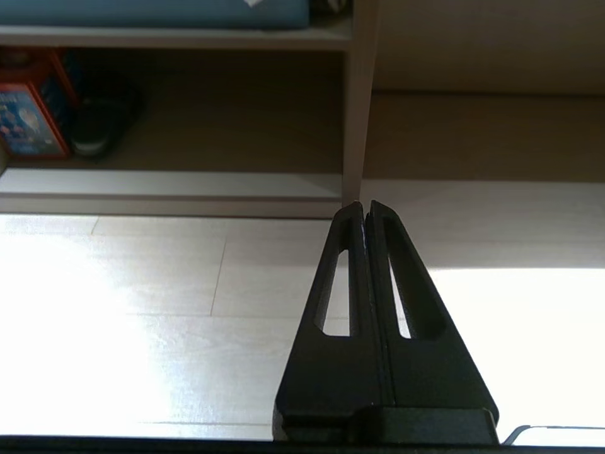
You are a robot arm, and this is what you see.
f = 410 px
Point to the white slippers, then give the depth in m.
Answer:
Not in view
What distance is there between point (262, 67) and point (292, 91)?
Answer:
0.127 meters
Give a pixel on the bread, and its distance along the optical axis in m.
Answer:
No bread visible
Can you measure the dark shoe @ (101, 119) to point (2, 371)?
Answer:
0.561 meters
